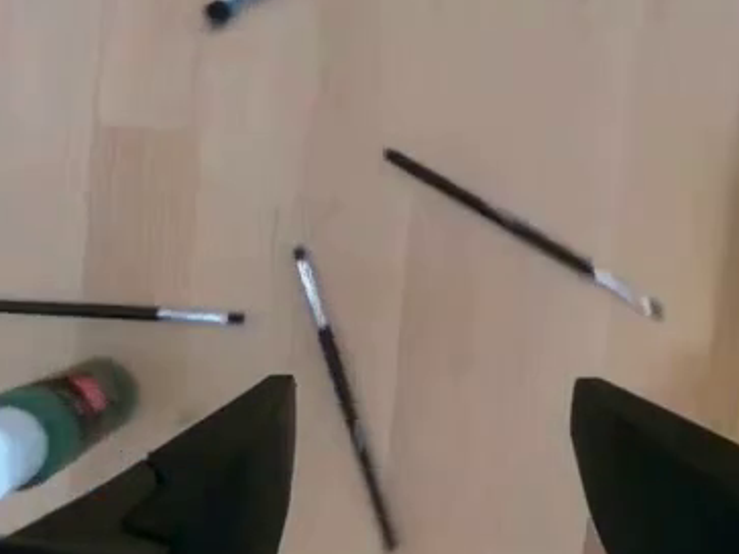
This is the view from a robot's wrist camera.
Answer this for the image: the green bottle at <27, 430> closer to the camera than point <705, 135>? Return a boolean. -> True
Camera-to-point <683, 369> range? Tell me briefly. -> Roughly 29.3 cm.
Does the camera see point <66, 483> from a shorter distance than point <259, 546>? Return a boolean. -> False
